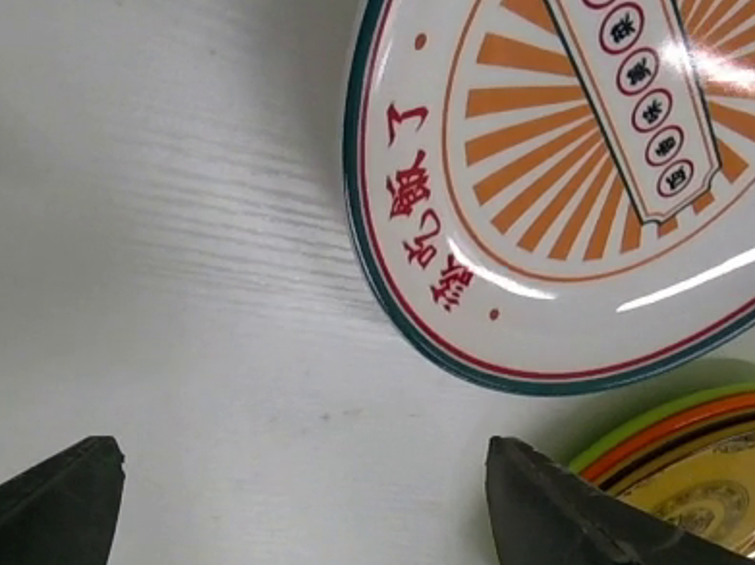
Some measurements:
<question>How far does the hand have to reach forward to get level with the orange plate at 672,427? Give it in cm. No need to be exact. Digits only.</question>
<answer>7</answer>
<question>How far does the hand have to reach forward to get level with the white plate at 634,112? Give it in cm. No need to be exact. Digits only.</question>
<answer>9</answer>
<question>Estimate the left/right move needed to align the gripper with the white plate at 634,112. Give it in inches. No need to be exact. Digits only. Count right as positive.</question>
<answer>+3</answer>
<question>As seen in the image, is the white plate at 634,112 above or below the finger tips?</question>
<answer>above</answer>
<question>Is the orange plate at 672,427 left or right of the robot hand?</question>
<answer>right</answer>
